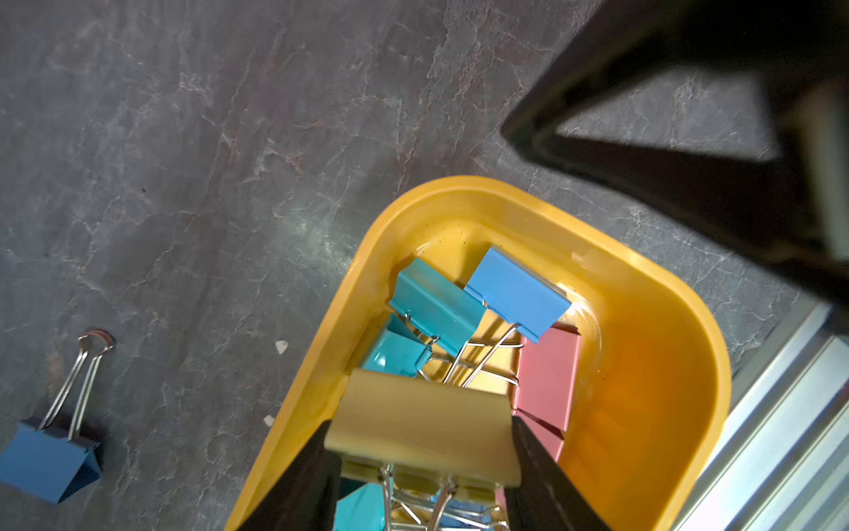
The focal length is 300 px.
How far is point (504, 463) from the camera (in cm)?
7.6
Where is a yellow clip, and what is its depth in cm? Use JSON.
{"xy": [414, 409], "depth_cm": 8.5}
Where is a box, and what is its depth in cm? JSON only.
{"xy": [680, 322], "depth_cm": 12.8}
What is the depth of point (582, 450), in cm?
17.2
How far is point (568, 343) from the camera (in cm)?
16.5
